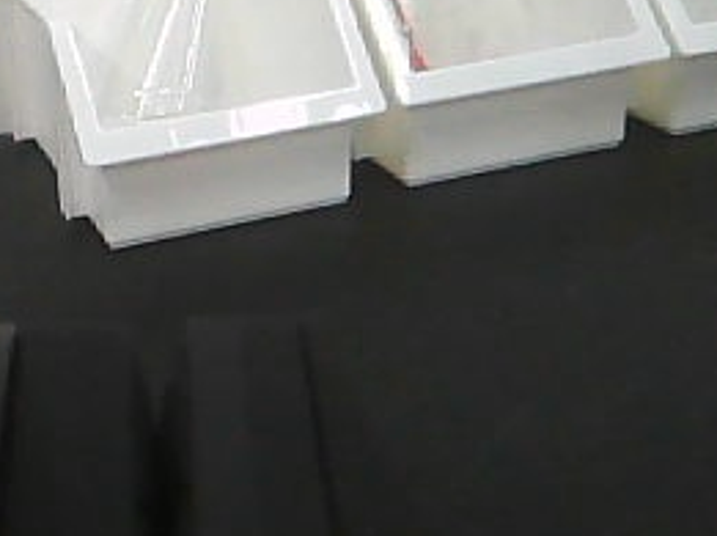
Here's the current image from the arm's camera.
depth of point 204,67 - 0.79 m
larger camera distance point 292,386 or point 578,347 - point 578,347
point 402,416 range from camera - 0.52 m
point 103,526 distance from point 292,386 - 0.02 m
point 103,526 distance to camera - 0.09 m
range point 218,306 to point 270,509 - 0.52 m
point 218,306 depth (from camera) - 0.60 m
